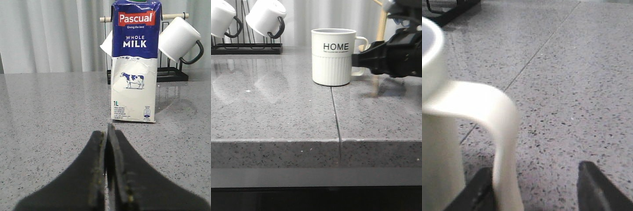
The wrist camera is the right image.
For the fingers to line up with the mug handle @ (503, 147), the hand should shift 0.4 inches left.
